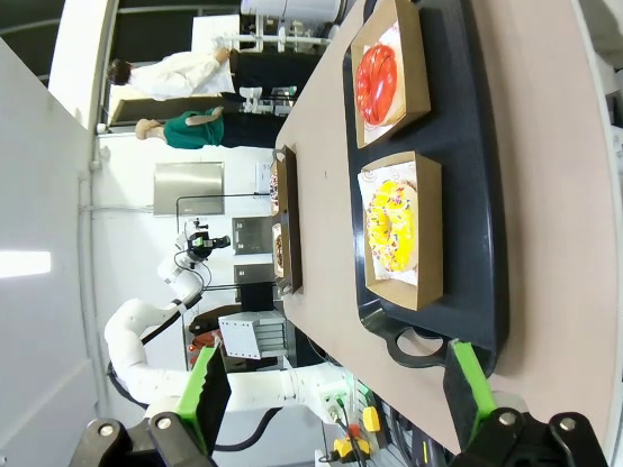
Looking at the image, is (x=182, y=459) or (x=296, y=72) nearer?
(x=182, y=459)

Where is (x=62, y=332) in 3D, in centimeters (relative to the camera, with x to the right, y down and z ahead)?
(-234.2, 91.6, 324.4)

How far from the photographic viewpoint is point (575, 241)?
220 mm

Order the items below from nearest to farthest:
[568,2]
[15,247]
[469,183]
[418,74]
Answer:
[568,2] < [469,183] < [418,74] < [15,247]

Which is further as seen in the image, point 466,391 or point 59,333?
point 59,333

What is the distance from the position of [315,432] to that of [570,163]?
5138mm

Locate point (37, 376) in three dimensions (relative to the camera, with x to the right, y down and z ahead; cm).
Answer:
(-220.9, 113.1, 260.4)

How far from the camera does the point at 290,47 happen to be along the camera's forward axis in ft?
10.720

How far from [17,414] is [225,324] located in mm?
1779

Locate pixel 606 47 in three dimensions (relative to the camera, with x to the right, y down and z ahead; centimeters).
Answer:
(84.8, -54.8, 86.8)

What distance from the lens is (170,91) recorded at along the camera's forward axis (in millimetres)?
2359

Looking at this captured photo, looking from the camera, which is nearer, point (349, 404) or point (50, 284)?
point (349, 404)

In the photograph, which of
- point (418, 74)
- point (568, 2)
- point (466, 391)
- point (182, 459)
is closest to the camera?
point (182, 459)

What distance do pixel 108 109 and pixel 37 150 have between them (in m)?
1.867

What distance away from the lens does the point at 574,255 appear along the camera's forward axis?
0.221 m

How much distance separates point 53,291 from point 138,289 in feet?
4.169

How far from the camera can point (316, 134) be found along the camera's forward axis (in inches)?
32.32

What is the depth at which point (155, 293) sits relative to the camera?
442.2 cm

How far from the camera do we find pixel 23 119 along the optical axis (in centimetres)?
260.3

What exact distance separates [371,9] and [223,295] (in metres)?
4.530

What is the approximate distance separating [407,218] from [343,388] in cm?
85.5

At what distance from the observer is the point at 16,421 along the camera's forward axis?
83.27 inches

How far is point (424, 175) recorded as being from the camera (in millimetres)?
359
